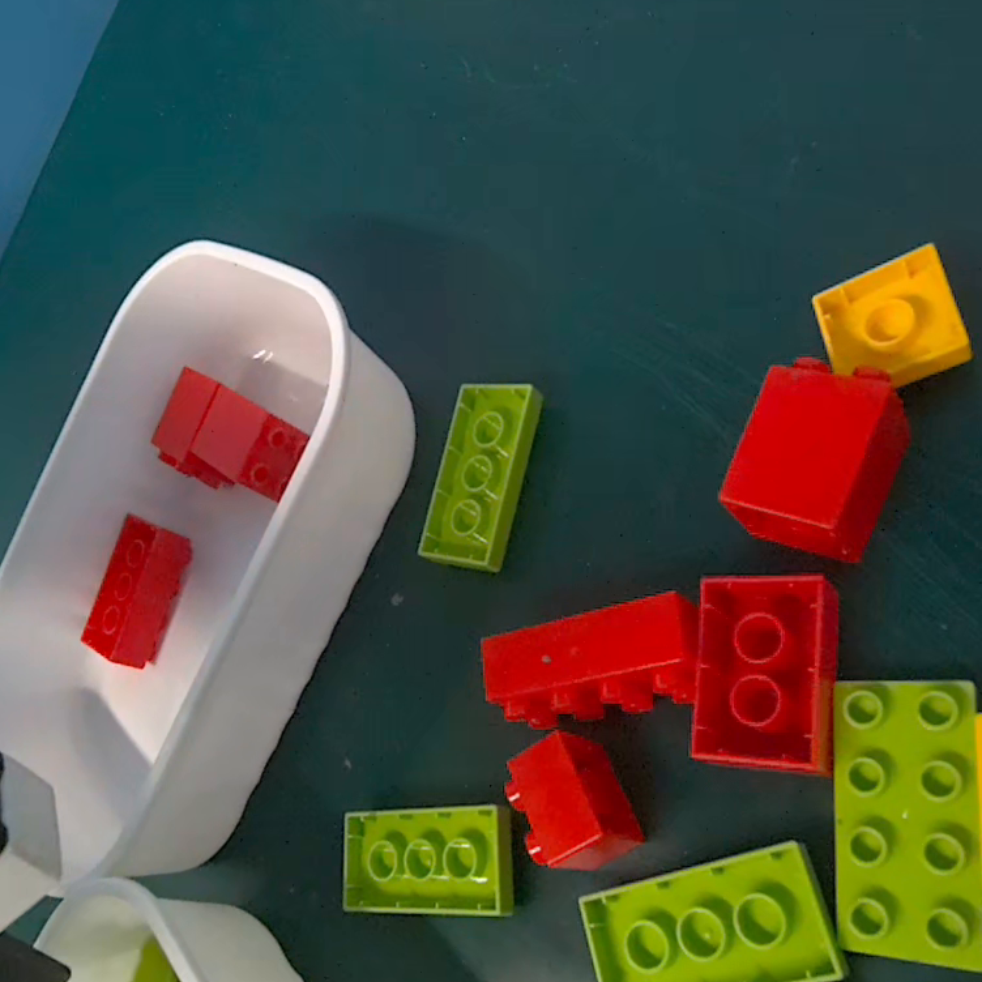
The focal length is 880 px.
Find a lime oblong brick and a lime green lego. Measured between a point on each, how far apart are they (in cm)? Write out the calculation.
Lime oblong brick: pixel (481, 474), depth ~ 32.5 cm
Lime green lego: pixel (906, 768), depth ~ 22.0 cm
Offset in the image plane ~ 12.4 cm
Depth offset = 32.5 - 22.0 = 10.5 cm
Total distance = sqrt(offset in the image plane**2 + depth offset**2) = sqrt(12.4**2 + 10.5**2) = 16.2 cm
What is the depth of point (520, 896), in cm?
28.6
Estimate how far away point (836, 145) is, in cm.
27.8
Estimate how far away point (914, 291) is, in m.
0.24
